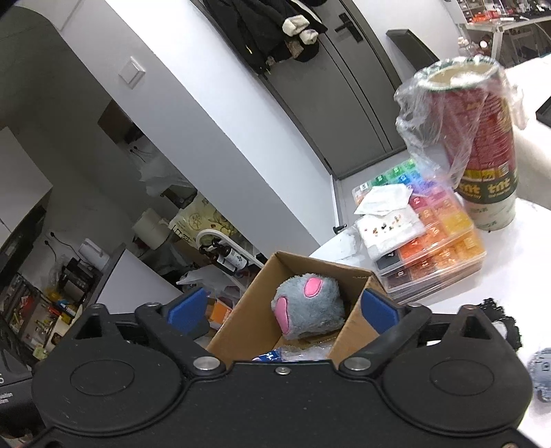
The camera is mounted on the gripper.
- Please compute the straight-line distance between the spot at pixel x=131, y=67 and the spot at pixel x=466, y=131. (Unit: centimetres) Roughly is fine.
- 93 centimetres
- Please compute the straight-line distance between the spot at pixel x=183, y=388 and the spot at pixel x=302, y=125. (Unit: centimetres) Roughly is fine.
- 181 centimetres
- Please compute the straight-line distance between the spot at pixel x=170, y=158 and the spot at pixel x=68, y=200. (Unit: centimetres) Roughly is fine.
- 150 centimetres
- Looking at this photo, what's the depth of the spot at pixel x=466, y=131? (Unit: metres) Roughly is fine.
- 0.18 metres
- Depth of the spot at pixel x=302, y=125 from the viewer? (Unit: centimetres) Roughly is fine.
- 169 centimetres
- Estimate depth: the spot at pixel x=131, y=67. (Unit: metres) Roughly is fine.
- 0.62 metres
